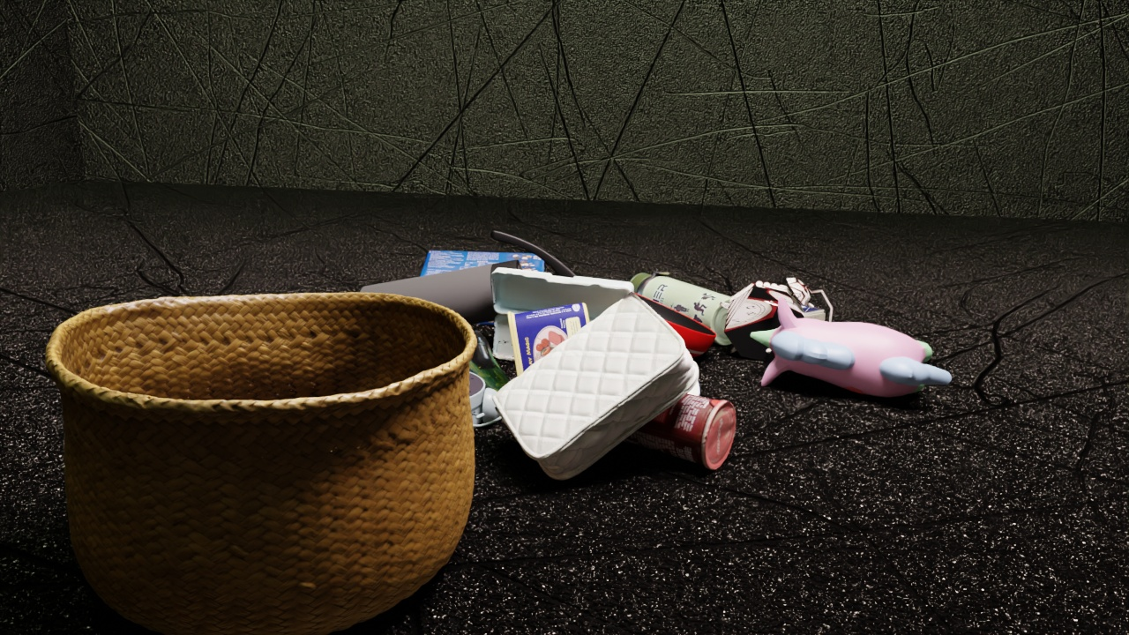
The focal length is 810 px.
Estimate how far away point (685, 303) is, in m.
1.289
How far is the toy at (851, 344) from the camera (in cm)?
105.0
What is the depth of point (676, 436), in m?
0.814
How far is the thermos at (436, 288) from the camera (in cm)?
118.7
